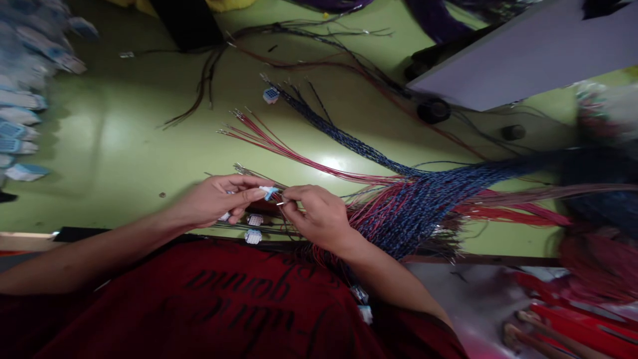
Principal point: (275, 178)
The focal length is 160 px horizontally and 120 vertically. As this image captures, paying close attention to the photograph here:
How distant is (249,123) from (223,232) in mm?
243

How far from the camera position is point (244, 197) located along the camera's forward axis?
19.3 centimetres

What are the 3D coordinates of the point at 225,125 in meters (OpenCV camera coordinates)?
(-0.084, -0.118, 0.266)

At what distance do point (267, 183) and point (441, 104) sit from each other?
1.484 ft

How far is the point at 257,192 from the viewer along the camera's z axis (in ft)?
0.655

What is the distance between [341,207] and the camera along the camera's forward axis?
178 millimetres

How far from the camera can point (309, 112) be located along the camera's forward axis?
0.288 meters

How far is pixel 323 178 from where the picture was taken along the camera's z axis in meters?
0.471

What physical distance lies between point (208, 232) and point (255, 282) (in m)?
0.121

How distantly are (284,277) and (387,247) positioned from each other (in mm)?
207

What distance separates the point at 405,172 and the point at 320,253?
0.904 feet

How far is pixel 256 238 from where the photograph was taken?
245 millimetres

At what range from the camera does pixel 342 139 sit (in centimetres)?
30.0

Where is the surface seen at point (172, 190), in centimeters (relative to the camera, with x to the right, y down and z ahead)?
(-16.1, 2.4, 24.6)

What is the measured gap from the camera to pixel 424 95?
0.345m

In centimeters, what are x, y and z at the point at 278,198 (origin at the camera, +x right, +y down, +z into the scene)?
(0.3, 3.6, 21.1)

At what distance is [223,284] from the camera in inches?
6.27
